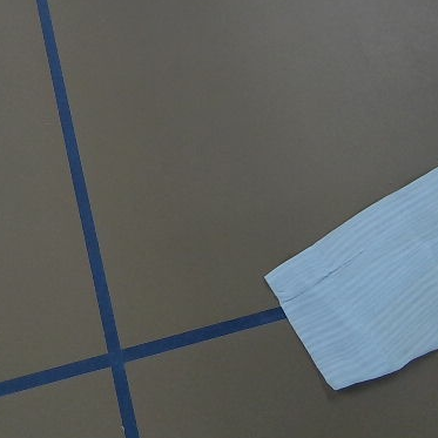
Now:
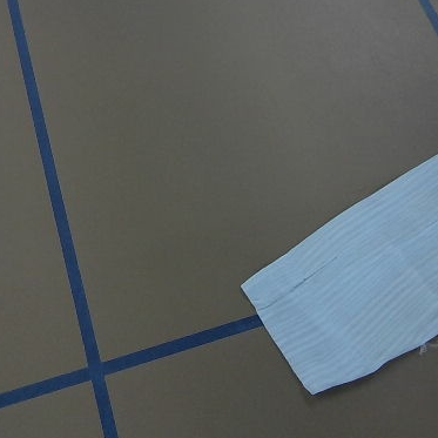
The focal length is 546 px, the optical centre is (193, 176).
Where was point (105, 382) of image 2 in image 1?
[124, 369]
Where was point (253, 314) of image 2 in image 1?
[276, 306]
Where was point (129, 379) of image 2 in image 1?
[149, 368]
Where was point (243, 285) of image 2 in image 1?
[267, 277]
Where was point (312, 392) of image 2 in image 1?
[335, 388]
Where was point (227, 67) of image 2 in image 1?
[256, 51]
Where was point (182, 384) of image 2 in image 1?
[202, 374]
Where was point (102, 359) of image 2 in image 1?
[122, 346]
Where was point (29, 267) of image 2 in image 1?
[50, 249]
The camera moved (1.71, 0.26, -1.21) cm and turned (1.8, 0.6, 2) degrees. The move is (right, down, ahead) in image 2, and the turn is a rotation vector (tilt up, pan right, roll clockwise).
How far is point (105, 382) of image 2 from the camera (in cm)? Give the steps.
In image 1: (124, 369)
Lens distortion: small
With the camera's turn undone = (124, 369) rotated by (-1.8, -0.6, -2) degrees = (125, 391)
Parallax in x = 125 - 105 = 20 px
Pixels from centre = 125 - 193 = -68 px
Depth = (focal length * move right - pixels from centre * move ahead) / parallax = (546 * 1.71 - (-68) * (-1.21)) / 20 = (933.66 - 82.28) / 20 = 851.38 / 20 = 42.6 cm
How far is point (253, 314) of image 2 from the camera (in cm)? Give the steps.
In image 1: (276, 306)
Lens distortion: small
With the camera's turn undone = (276, 306) rotated by (-1.8, -0.6, -2) degrees = (276, 321)
Parallax in x = 276 - 253 = 23 px
Pixels from centre = 276 - 193 = 83 px
Depth = (focal length * move right - pixels from centre * move ahead) / parallax = (546 * 1.71 - 83 * (-1.21)) / 23 = (933.66 - (-100.43)) / 23 = 1034.09 / 23 = 45.0 cm
